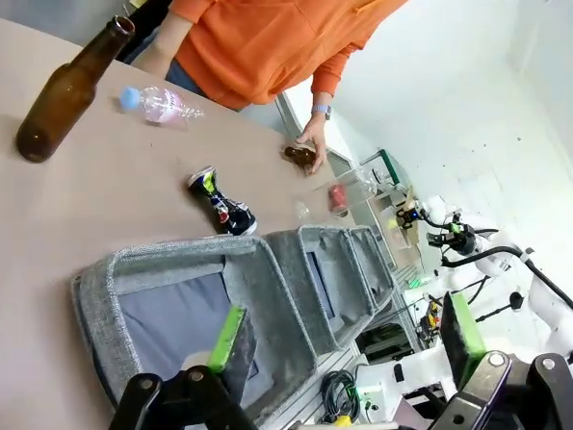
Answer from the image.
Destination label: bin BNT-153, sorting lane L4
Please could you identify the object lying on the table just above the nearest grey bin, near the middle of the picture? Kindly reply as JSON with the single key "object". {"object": "crushed can"}
the depth at the surface at (x=351, y=105)? In camera coordinates, the surface at (x=351, y=105) has a depth of 11.5 feet.
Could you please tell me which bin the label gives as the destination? Bin BNT-153
depth of the surface at (x=443, y=139) Seen from the camera, the surface at (x=443, y=139) lies at a depth of 11.3 feet.
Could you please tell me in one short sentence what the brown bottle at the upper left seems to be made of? It seems to be made of glass.
For the black can @ (x=222, y=203) and the surface at (x=539, y=207), which is farther from the camera? Of the black can @ (x=222, y=203) and the surface at (x=539, y=207), the one sitting further away is the surface at (x=539, y=207).
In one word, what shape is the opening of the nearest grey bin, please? Rectangular
